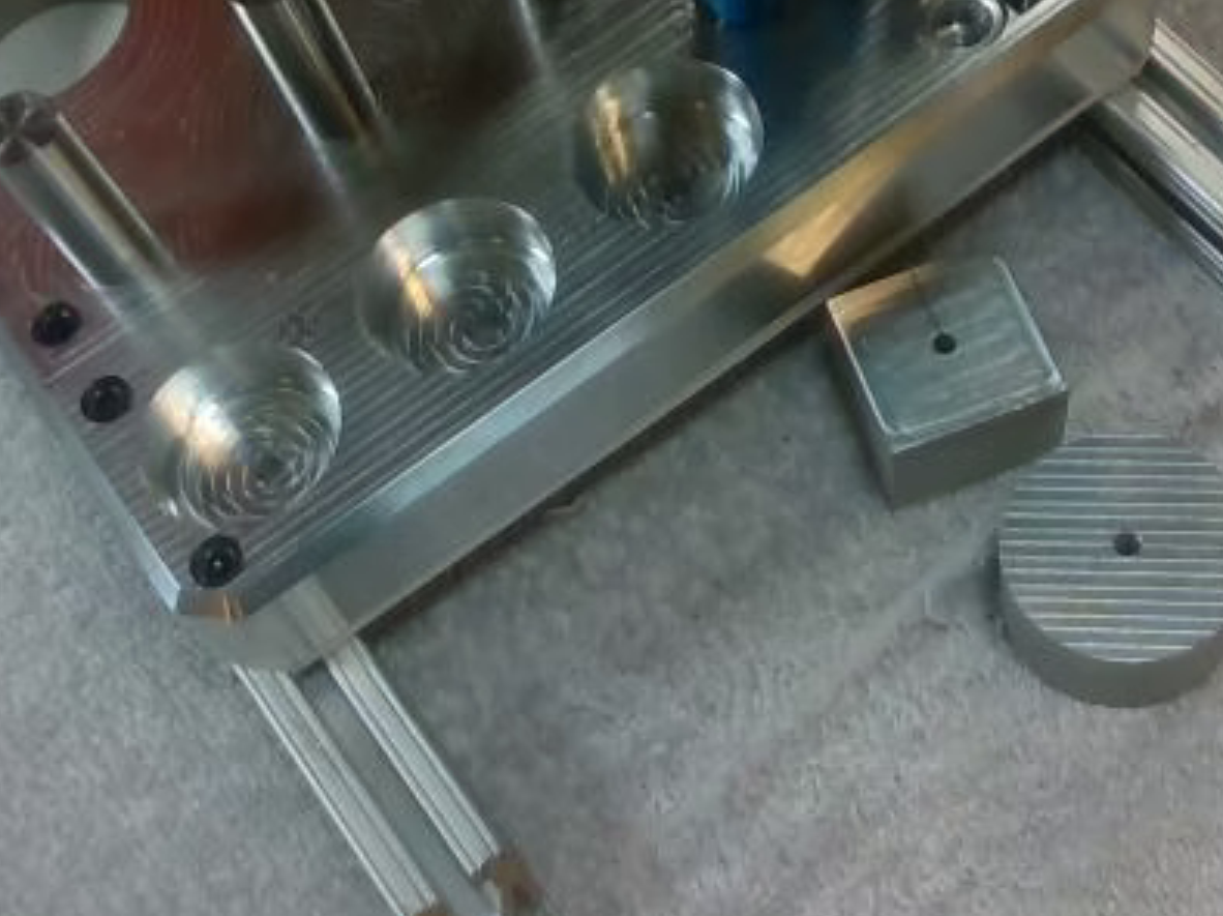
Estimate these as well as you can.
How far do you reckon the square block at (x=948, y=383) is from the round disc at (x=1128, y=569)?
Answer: 2.1 inches
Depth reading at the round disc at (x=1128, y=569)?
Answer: 14.6 inches
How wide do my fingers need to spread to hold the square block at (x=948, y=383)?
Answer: 1.6 inches
